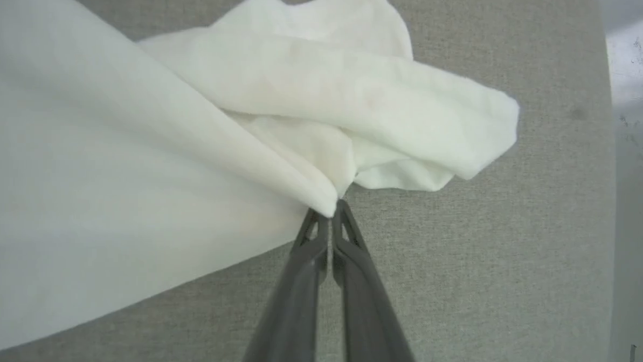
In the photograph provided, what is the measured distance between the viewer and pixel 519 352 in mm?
173

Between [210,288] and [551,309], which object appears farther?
[551,309]

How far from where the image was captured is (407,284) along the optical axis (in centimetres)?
15.2

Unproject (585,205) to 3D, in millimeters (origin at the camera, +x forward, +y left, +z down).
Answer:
(185, -188, 17)

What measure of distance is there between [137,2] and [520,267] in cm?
25.9

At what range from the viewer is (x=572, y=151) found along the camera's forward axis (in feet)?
0.603

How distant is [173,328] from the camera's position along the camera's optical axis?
0.381 feet

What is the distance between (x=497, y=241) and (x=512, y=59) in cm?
12.2

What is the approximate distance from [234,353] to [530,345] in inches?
7.53

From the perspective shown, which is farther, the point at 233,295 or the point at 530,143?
the point at 530,143

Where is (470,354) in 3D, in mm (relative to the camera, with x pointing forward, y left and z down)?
(160, -91, 105)

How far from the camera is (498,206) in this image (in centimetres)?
16.9

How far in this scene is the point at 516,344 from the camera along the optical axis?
17.1 cm

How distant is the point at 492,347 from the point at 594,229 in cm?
11.4

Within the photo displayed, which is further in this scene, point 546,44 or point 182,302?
point 546,44

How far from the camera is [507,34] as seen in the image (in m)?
0.177

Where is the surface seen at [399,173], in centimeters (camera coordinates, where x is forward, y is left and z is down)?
(14.4, -4.2, -0.4)

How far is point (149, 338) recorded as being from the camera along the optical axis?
113mm

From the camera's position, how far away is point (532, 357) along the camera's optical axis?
175mm

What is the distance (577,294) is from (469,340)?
0.096m

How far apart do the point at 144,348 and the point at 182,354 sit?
0.016m
